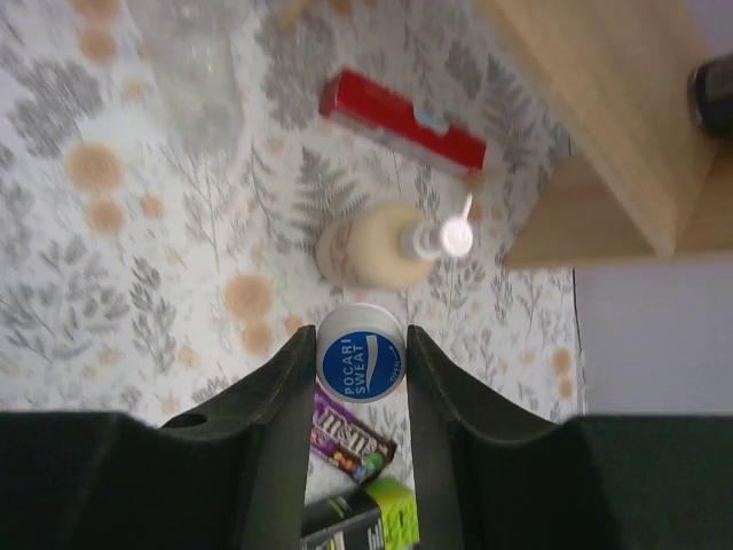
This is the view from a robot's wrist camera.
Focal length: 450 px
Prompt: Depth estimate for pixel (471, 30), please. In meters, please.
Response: about 0.574 m

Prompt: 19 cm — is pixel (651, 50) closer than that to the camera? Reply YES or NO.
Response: NO

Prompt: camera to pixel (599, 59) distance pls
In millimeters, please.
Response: about 355 mm

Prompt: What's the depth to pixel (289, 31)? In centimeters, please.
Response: about 46.1 cm

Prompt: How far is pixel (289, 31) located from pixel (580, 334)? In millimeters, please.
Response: about 561 mm

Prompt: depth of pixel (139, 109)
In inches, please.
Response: about 15.6 in

